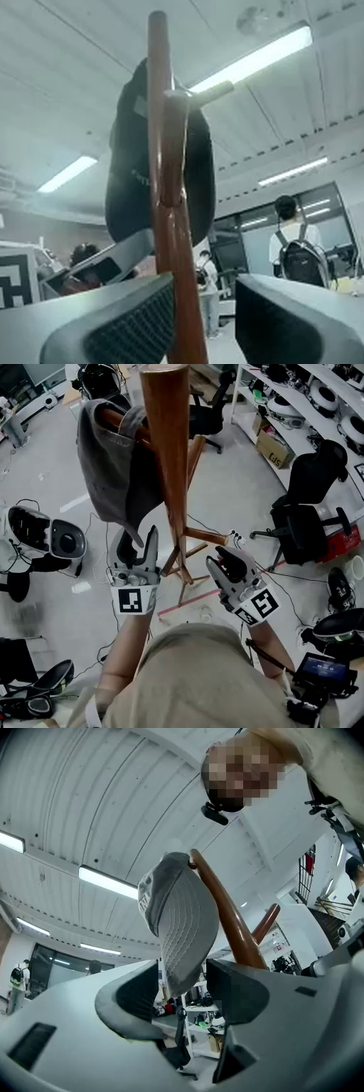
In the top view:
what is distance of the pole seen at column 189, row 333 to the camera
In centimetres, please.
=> 15.7 centimetres
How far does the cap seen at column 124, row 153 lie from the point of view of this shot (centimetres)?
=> 25.9 centimetres
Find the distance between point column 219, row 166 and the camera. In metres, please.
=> 3.600 metres
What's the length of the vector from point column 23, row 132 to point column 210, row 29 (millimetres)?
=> 2241 millimetres
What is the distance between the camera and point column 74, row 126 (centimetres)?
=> 227.4 centimetres
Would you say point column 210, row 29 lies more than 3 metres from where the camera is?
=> no
